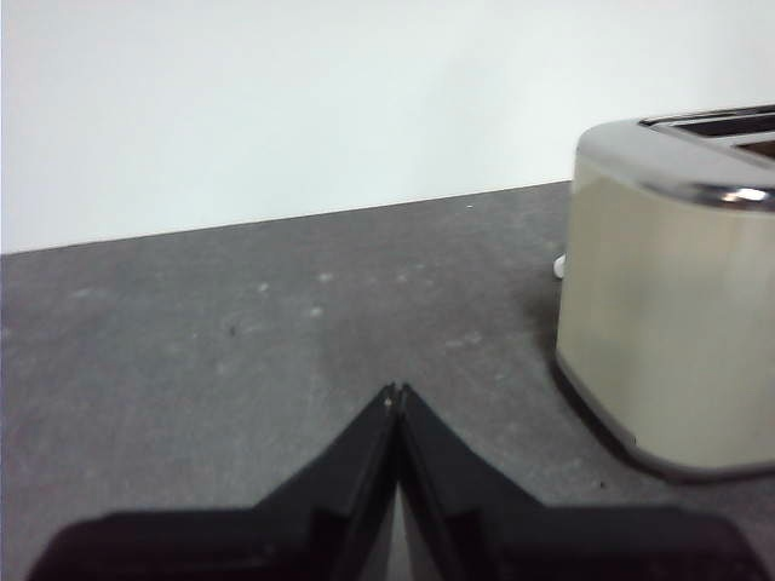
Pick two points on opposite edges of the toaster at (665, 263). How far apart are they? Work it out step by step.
Physical size ≈ 21.2 cm
Opposite edges: (665, 116), (665, 472)
Size in the image = 472 - 116 = 356 px
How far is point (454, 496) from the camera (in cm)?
8.1
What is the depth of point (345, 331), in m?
0.49
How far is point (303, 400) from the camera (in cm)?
40.9
